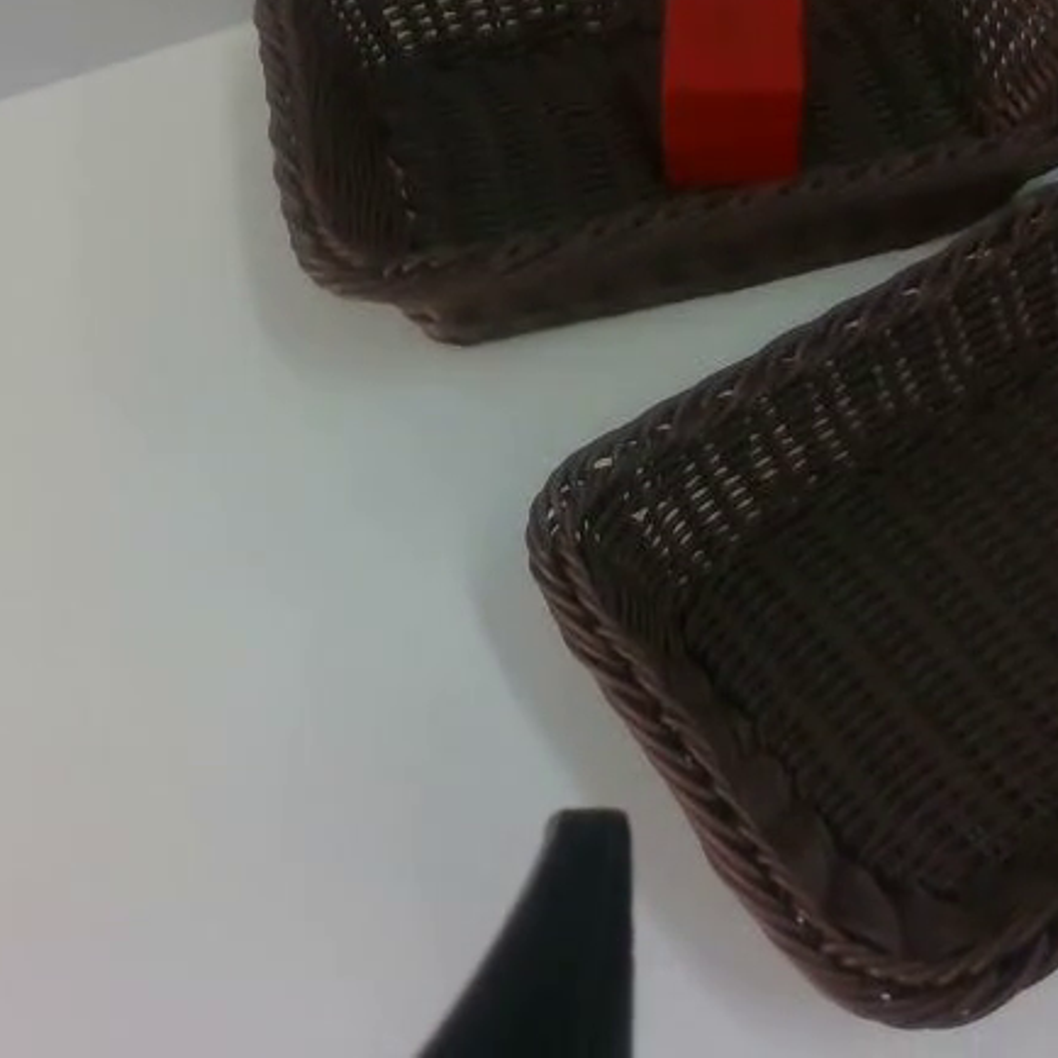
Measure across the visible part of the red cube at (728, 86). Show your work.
Actual size ≈ 4.8 cm
Edge pixels: (664, 86), (803, 86)
Size in the image = 803 − 664 = 139 px
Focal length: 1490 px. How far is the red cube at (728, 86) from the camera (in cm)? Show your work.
Depth = focal length × actual size ÷ size in the image = 1490 × 4.8 ÷ 139 = 51.5 cm
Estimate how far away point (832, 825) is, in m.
0.44
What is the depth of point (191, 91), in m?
0.64
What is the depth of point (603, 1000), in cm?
8.6
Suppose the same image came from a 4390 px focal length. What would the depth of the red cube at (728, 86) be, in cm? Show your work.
Depth = focal length × actual size ÷ size in the image = 4390 × 4.8 ÷ 139 = 151.6 cm
